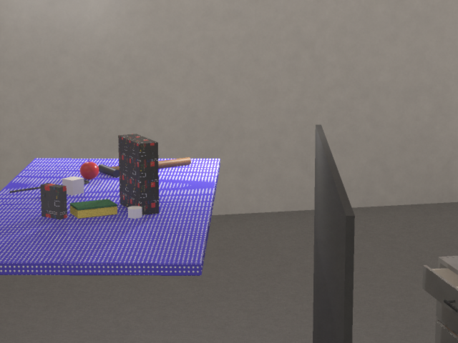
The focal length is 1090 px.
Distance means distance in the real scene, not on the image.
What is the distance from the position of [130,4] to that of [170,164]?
2903 millimetres

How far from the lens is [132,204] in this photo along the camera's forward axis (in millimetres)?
2996

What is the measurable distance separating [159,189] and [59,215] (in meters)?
0.451

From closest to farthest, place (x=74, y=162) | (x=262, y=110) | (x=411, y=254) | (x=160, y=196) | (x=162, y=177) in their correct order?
(x=160, y=196) < (x=162, y=177) < (x=74, y=162) < (x=411, y=254) < (x=262, y=110)

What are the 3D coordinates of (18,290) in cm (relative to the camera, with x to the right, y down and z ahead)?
(-100.9, 57.0, 519.9)

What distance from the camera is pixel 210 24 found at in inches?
253.11

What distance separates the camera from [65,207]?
2.918 metres

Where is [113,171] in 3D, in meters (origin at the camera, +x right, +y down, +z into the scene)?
(-0.366, -0.001, 3.436)

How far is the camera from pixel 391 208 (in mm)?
6824

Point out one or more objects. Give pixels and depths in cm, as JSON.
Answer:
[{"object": "box", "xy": [139, 173], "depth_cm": 293.0}, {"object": "cap", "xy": [134, 212], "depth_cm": 291.5}]

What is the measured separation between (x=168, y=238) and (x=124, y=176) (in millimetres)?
376

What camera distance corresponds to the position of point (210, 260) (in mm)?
5690

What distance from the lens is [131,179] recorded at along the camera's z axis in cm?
298.8

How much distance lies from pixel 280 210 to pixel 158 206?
381.6 centimetres

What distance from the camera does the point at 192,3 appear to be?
638.3 cm

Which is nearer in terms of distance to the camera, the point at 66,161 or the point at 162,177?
the point at 162,177

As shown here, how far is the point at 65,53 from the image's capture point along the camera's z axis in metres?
6.288

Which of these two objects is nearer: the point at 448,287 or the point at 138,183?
the point at 138,183
